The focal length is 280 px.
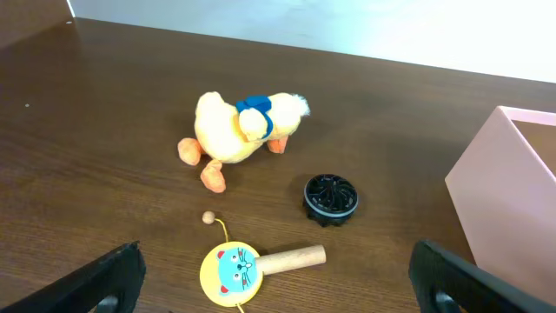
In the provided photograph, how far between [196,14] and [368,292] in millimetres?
586

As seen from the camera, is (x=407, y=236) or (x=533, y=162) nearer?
(x=533, y=162)

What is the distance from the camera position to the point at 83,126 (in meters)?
0.35

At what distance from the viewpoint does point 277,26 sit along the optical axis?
0.57 metres

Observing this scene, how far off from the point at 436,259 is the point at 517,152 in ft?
0.69

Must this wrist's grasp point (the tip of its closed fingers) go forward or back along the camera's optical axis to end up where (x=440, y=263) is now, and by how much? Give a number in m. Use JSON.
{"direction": "back", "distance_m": 0.017}

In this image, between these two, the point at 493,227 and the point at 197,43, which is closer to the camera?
the point at 493,227

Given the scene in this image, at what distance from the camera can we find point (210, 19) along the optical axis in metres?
0.58

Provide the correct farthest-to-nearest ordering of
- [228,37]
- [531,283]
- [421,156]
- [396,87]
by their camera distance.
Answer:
[228,37]
[396,87]
[421,156]
[531,283]

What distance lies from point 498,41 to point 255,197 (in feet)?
1.81

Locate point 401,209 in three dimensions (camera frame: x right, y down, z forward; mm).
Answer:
(128, 54, 293)

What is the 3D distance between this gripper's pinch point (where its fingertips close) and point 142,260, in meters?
0.05

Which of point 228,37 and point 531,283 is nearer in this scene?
point 531,283

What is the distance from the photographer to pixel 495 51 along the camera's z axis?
531 millimetres

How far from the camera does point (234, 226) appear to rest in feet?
0.86

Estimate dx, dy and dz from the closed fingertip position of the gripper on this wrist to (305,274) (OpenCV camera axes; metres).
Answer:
(0.023, 0.064, 0.140)

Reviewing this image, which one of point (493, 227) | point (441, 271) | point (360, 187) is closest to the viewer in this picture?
point (441, 271)

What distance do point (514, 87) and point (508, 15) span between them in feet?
0.43

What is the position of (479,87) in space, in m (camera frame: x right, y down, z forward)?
(0.368, -0.128, 0.512)

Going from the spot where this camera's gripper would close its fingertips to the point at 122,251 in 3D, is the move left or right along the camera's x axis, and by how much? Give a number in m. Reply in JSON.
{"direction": "left", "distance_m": 0.046}

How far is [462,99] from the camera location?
474 mm

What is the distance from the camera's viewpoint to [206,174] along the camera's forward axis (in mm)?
284

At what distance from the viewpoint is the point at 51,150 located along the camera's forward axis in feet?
1.04

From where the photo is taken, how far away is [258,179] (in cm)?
30.8

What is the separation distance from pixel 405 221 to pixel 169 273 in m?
0.22

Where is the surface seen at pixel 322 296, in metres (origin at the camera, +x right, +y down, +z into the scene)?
(0.034, 0.111, 0.222)

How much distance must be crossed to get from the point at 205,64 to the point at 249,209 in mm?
322
